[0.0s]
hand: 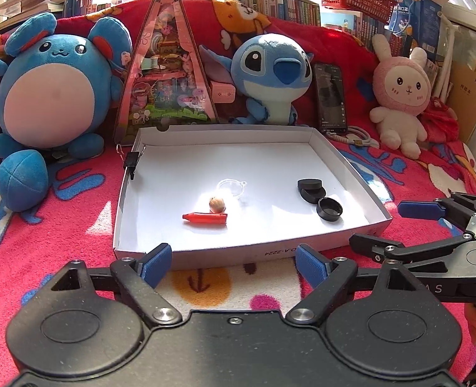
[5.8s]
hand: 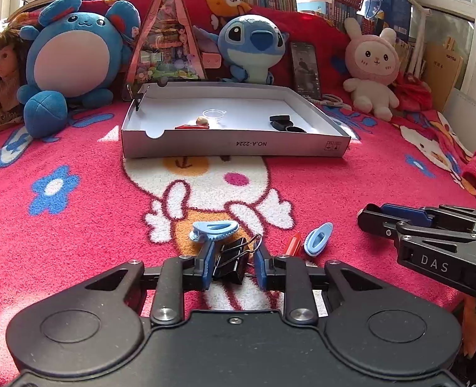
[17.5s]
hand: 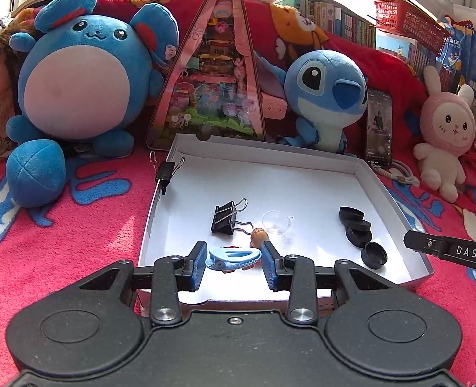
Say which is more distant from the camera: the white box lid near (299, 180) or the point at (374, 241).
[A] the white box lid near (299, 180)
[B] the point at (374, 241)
A
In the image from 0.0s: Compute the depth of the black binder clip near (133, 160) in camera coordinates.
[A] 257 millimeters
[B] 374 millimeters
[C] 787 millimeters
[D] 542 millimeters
A
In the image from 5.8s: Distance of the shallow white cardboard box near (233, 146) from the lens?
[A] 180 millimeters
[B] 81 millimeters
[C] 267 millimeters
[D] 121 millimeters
C
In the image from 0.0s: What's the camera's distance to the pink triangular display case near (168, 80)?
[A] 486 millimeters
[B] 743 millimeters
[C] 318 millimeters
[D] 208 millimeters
C
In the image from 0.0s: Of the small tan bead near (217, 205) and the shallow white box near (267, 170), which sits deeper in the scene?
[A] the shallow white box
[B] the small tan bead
A
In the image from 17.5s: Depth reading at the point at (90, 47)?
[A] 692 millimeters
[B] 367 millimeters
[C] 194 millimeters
C
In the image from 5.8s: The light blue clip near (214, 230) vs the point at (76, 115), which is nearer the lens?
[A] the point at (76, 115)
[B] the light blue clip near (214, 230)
B
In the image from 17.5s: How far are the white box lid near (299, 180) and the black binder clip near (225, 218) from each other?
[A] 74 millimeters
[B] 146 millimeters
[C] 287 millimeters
B
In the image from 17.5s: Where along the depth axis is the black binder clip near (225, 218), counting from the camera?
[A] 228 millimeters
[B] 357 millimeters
A
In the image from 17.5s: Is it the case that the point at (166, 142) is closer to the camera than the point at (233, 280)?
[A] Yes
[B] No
B
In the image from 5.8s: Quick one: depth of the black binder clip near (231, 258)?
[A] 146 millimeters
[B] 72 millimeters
A
